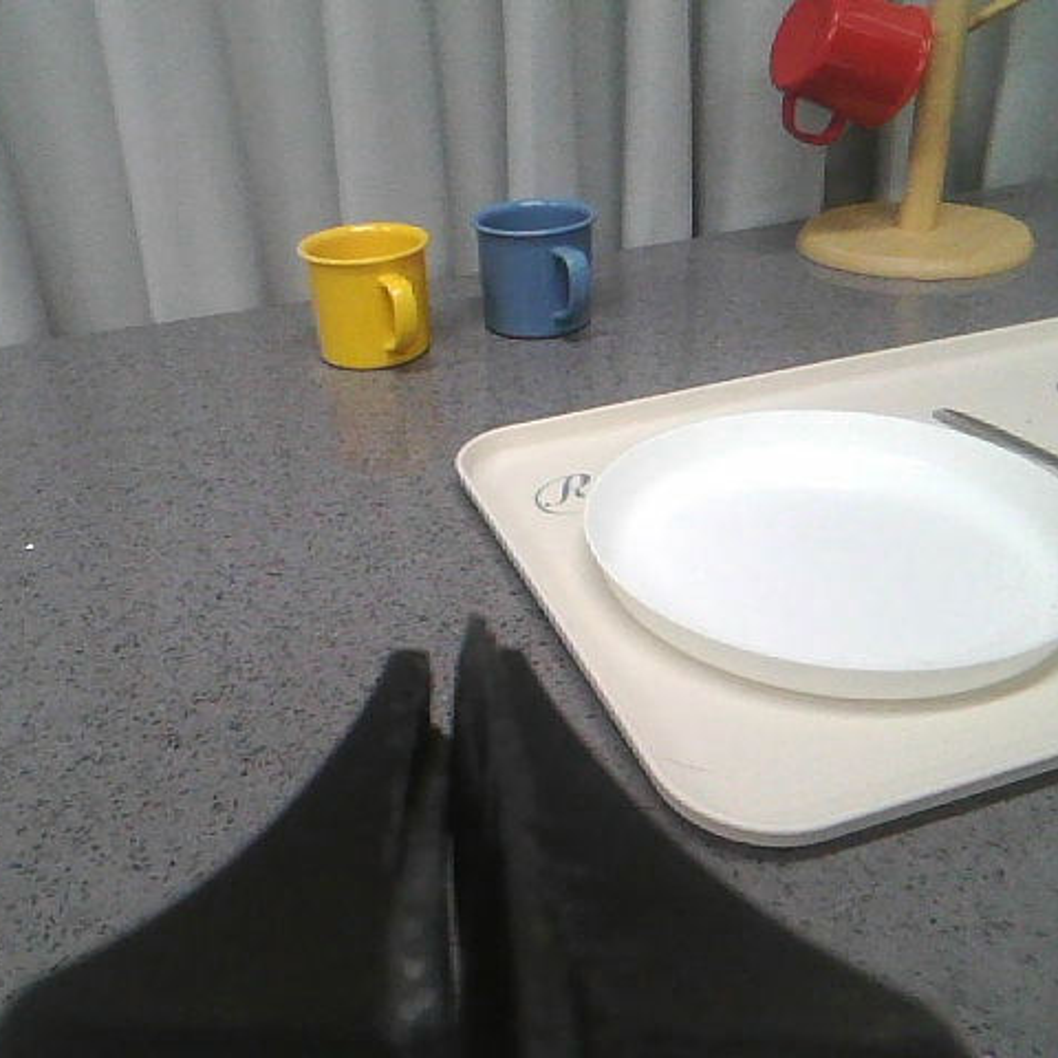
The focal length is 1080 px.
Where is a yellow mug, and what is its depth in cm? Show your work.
Pixel: (364, 265)
Edges: (314, 296), (428, 296)
Apparent size = 428 - 314 = 114 px
Actual size ≈ 6.6 cm
Depth = focal length · actual size / apparent size = 1080 · 6.6 / 114 = 62.5 cm
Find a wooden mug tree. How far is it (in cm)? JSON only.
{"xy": [929, 236], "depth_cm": 73.8}
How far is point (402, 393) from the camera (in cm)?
60.1
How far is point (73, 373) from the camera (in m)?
0.666
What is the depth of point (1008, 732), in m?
0.328
